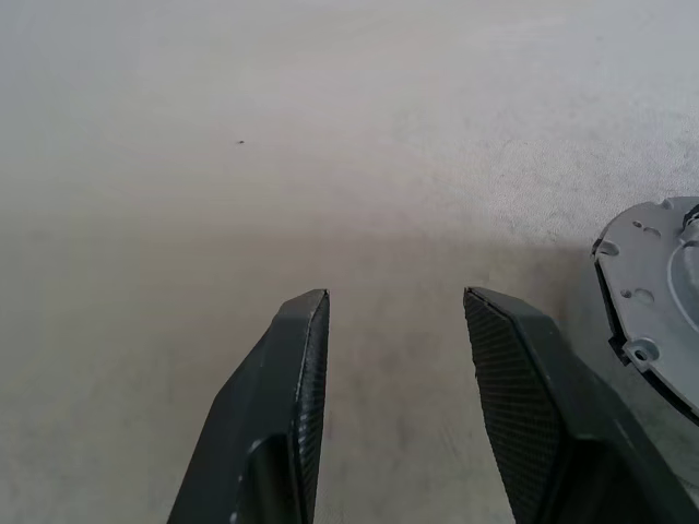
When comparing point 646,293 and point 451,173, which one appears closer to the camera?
point 646,293

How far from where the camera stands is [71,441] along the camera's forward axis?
118 millimetres

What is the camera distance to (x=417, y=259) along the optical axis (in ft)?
0.51

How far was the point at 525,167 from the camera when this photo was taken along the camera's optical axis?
0.19 m

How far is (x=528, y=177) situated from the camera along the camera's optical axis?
18.3 cm

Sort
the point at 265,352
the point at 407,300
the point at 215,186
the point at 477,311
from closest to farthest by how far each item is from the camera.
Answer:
the point at 265,352 → the point at 477,311 → the point at 407,300 → the point at 215,186

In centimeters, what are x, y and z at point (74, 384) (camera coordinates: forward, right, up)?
(12.8, -8.3, -3.6)

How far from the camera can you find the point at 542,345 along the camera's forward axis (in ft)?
0.23

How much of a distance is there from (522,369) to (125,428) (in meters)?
0.11

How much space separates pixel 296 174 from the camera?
18.5cm

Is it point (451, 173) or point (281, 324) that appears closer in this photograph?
point (281, 324)

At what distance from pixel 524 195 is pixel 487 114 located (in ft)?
0.19

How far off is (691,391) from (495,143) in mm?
135

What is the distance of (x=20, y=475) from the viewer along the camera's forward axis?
0.11 metres

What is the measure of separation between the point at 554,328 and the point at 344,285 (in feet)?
0.28

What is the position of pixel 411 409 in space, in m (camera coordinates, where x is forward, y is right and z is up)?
(0.123, 0.018, -0.042)

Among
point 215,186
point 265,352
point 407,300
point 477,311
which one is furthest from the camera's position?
point 215,186

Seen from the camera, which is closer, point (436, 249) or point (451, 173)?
point (436, 249)

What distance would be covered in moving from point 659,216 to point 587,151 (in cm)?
7.6

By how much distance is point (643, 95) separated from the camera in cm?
22.3

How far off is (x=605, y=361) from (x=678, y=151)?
0.14m

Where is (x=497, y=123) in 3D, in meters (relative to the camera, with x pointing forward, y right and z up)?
(0.206, 0.071, 0.068)

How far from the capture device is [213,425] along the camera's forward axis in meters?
0.06
